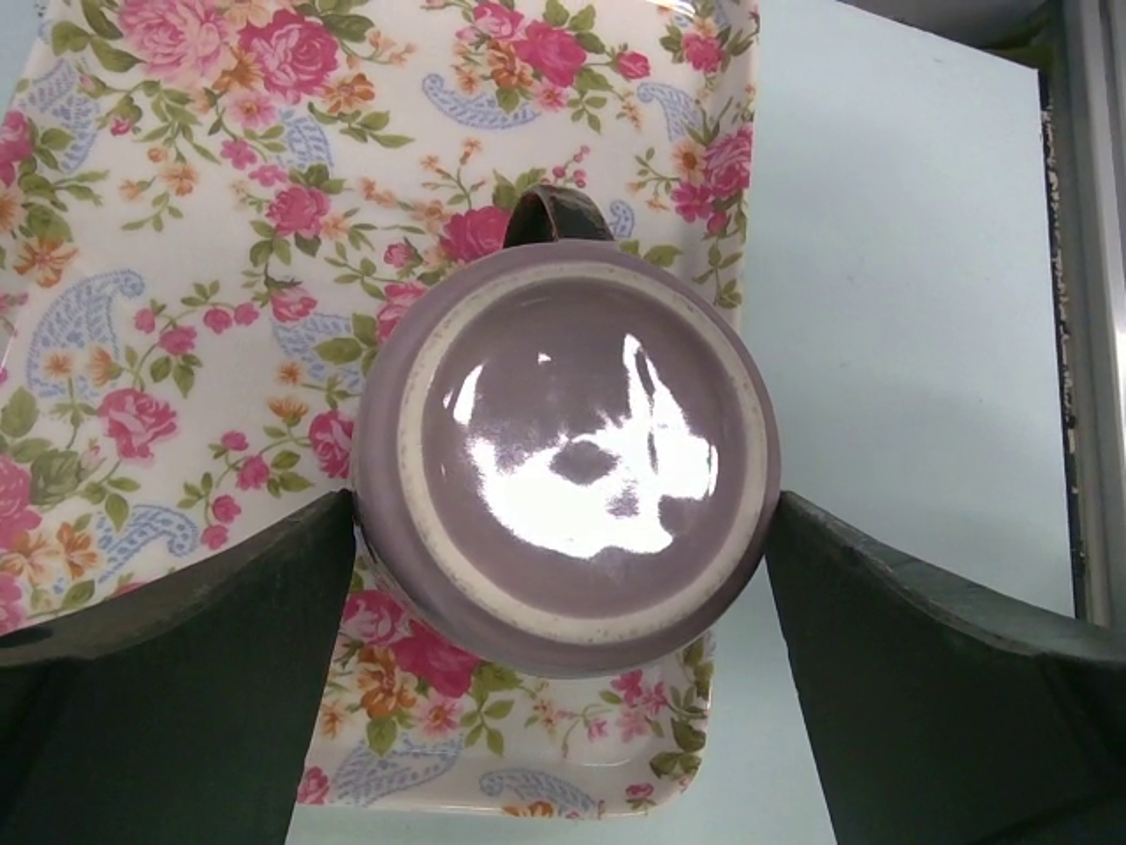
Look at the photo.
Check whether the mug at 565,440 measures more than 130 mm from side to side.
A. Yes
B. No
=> B
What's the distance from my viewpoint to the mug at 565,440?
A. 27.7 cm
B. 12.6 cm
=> B
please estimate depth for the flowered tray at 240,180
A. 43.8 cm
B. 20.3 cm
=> B
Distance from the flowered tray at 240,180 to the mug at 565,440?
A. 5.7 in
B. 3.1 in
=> A
